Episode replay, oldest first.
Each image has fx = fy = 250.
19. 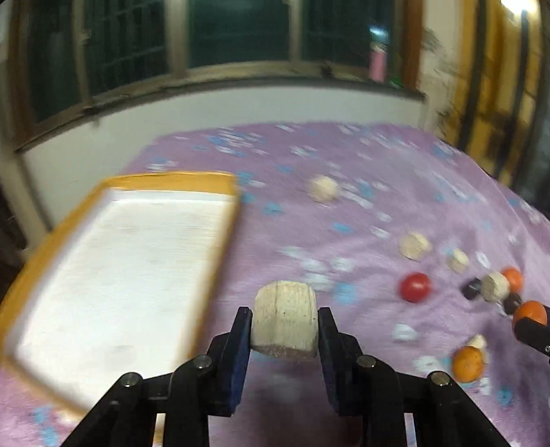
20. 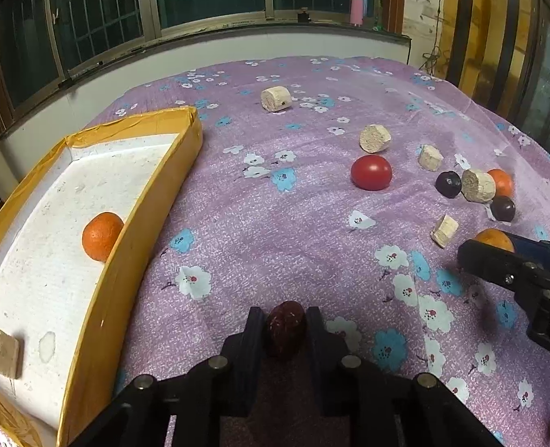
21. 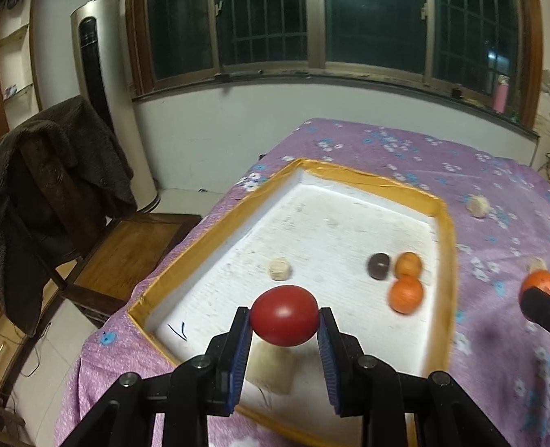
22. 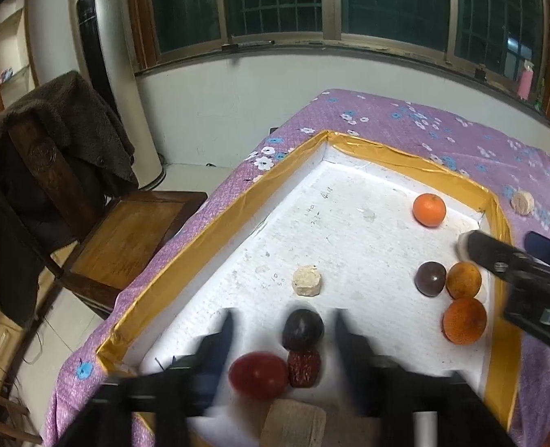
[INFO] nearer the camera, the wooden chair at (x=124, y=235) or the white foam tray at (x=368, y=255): the white foam tray
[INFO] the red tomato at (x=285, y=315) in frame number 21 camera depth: 9.8 centimetres
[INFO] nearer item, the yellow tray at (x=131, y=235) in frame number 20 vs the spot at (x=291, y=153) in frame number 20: the yellow tray at (x=131, y=235) in frame number 20
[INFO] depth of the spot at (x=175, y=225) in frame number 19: 29.6 centimetres
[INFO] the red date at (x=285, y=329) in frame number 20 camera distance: 10.5 centimetres
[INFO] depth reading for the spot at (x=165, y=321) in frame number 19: 19.1 centimetres
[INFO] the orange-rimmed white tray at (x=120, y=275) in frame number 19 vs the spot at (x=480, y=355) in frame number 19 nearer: the spot at (x=480, y=355) in frame number 19
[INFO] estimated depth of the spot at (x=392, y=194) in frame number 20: 18.1 centimetres
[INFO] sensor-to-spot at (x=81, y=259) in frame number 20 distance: 15.1 centimetres
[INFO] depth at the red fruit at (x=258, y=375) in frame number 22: 10.8 centimetres
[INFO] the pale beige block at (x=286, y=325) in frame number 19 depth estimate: 9.5 centimetres
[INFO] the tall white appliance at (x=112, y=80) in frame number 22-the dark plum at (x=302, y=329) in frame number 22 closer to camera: the dark plum
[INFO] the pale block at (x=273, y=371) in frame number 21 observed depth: 15.3 centimetres
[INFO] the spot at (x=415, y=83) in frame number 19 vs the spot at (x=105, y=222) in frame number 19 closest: the spot at (x=105, y=222) in frame number 19
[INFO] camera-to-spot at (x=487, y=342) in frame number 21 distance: 15.3 centimetres
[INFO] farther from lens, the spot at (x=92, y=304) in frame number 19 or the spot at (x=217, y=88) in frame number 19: the spot at (x=217, y=88) in frame number 19
